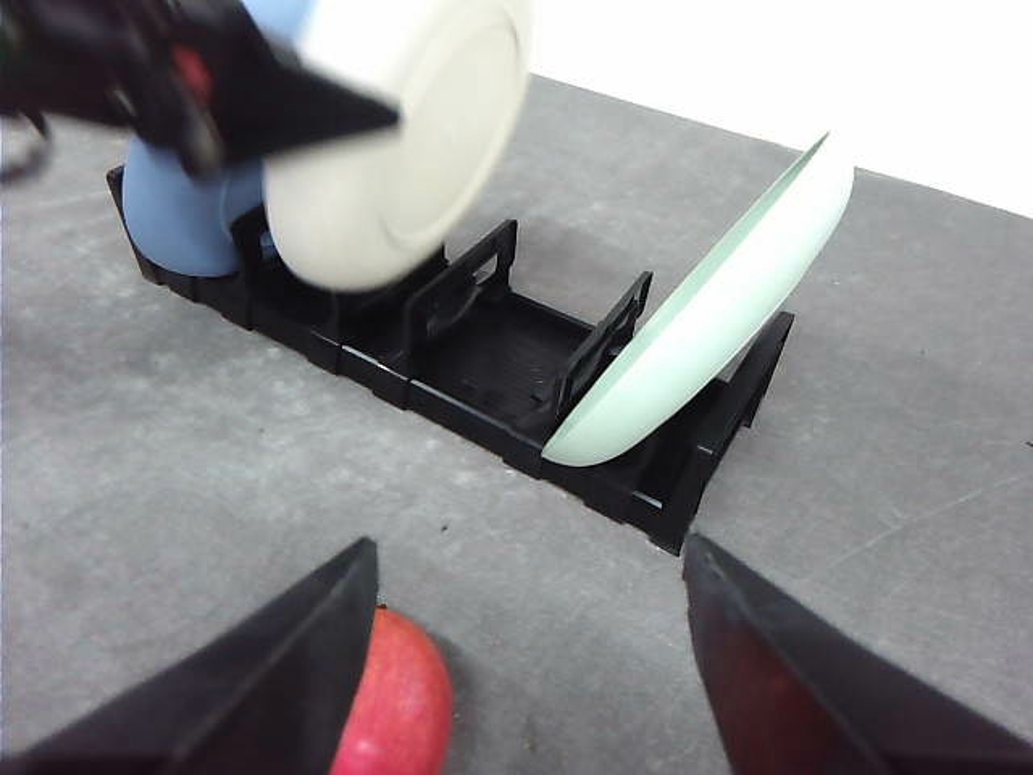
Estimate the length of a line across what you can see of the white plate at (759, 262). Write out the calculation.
True size ≈ 16.2 cm
Edge pixels: (577, 466), (849, 163)
Apparent size = sqrt((849 - 577)^2 + (466 - 163)^2) = 407 px
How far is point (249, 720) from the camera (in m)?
0.08
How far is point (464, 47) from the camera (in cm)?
29.9
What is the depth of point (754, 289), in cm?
26.3
